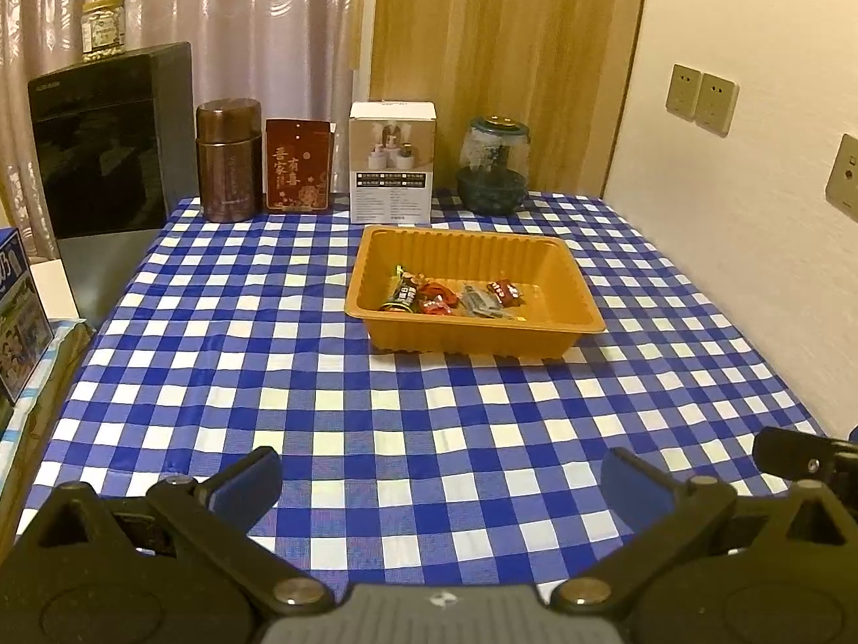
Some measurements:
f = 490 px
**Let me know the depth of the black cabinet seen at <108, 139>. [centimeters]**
The depth is 76.1 centimeters.

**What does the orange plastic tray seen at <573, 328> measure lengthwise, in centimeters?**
27.5 centimeters.

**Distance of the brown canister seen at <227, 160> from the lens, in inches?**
Somewhere near 27.2 inches.

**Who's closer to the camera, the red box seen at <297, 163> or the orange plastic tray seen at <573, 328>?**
Should be the orange plastic tray.

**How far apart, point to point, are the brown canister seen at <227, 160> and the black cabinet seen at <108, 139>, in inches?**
Looks like 14.1 inches.

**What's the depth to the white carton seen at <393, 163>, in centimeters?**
The white carton seen at <393, 163> sits about 73.4 centimeters away.

